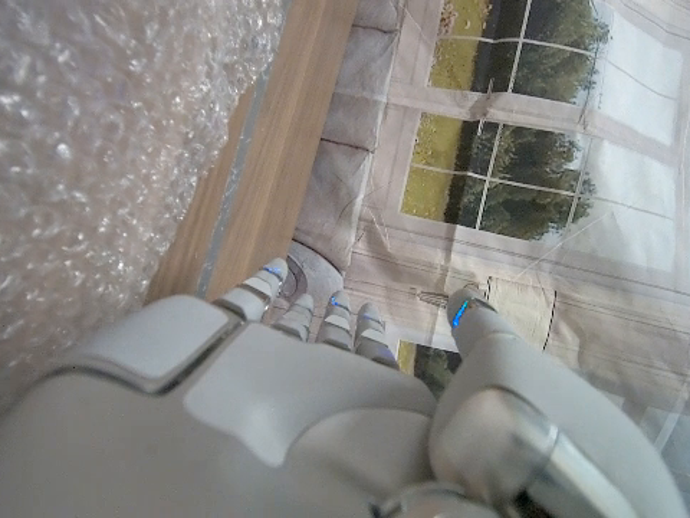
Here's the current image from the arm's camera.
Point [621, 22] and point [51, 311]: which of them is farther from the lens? point [621, 22]
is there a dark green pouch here no
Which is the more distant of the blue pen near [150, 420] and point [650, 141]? not visible
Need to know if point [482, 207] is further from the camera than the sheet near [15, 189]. yes
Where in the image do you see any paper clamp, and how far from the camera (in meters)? paper clamp not found
